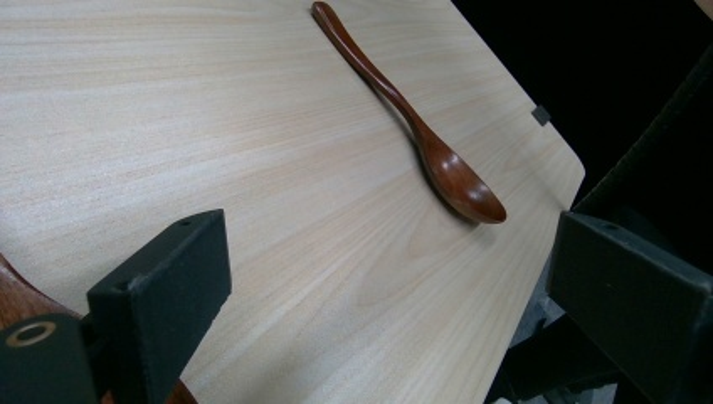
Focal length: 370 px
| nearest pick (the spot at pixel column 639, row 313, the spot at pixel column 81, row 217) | The spot at pixel column 639, row 313. |
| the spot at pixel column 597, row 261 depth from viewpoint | 8cm. |
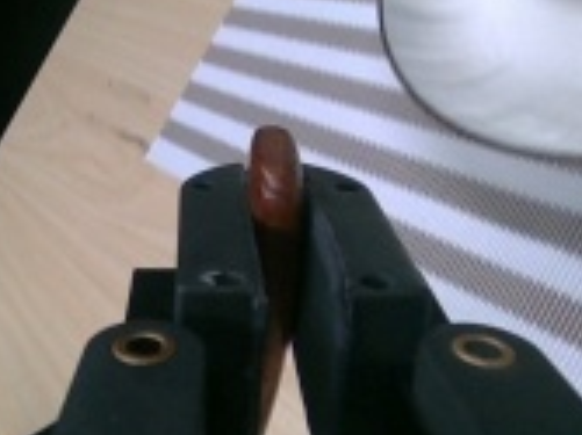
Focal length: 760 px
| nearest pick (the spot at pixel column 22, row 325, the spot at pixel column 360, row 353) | The spot at pixel column 360, row 353. |
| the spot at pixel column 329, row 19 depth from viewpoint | 34cm. |
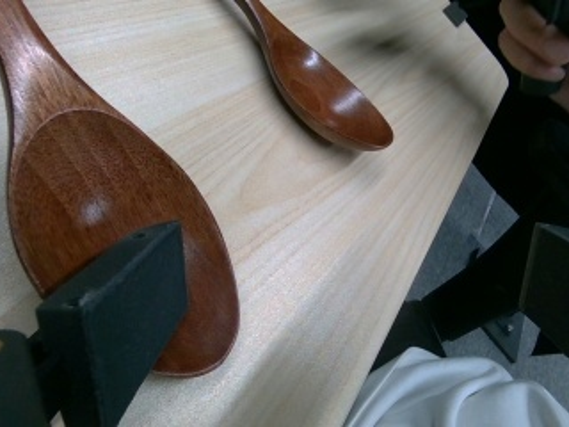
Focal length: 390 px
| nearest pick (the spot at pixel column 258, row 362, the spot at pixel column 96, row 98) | The spot at pixel column 96, row 98. |
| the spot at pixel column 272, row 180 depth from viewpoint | 14cm. |
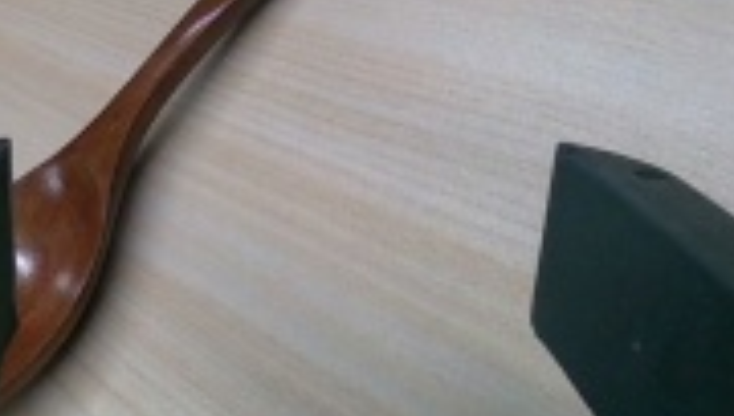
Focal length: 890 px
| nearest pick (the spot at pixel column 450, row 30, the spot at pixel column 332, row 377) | The spot at pixel column 332, row 377. |
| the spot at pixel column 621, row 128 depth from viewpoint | 14cm. |
